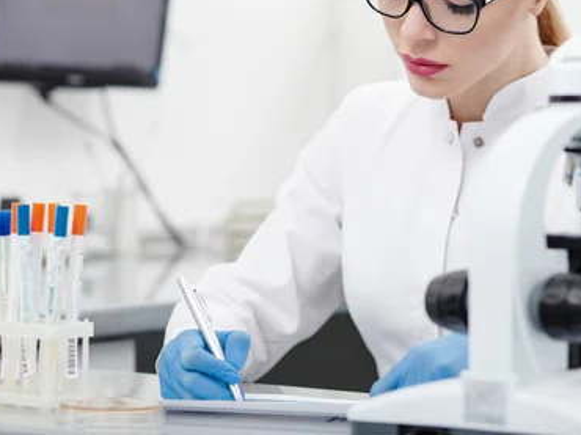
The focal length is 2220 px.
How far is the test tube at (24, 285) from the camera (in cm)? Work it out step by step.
Edge pixels: (23, 203), (23, 388)
Actual size ≈ 16.6 cm
Size in the image = 388 - 203 = 185 px
Depth = focal length * actual size / size in the image = 2220 * 16.6 / 185 = 199.2 cm
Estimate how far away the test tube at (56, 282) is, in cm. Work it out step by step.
Edge pixels: (60, 205), (47, 379)
Actual size ≈ 15.7 cm
Size in the image = sqrt((60 - 47)^2 + (379 - 205)^2) = 174 px
Depth = focal length * actual size / size in the image = 2220 * 15.7 / 174 = 200.3 cm
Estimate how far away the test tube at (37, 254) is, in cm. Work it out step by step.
Edge pixels: (38, 201), (35, 320)
Actual size ≈ 10.8 cm
Size in the image = sqrt((38 - 35)^2 + (320 - 201)^2) = 119 px
Depth = focal length * actual size / size in the image = 2220 * 10.8 / 119 = 201.5 cm
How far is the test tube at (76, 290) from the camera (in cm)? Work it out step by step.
Edge pixels: (80, 203), (71, 377)
Actual size ≈ 15.7 cm
Size in the image = sqrt((80 - 71)^2 + (377 - 203)^2) = 174 px
Depth = focal length * actual size / size in the image = 2220 * 15.7 / 174 = 200.3 cm
